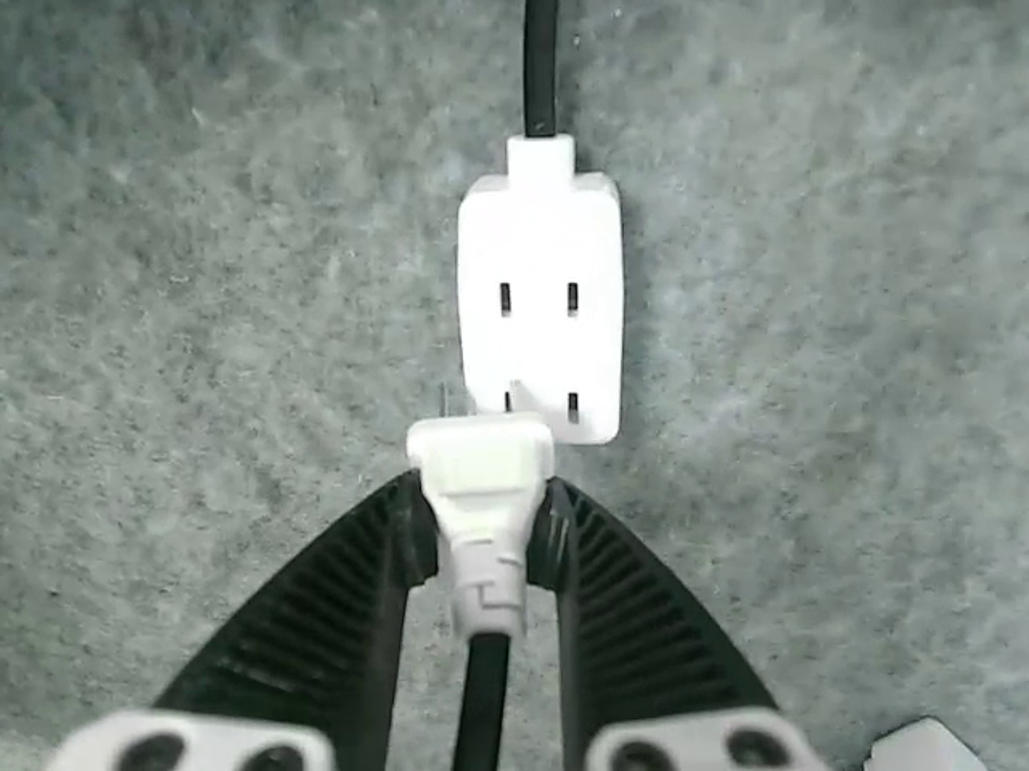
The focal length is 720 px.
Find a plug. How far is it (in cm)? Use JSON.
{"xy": [479, 458], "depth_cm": 12.3}
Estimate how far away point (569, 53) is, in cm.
12.9
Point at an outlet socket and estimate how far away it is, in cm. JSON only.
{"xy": [542, 307], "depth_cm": 13.1}
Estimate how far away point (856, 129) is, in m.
0.13
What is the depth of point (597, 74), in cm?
13.0
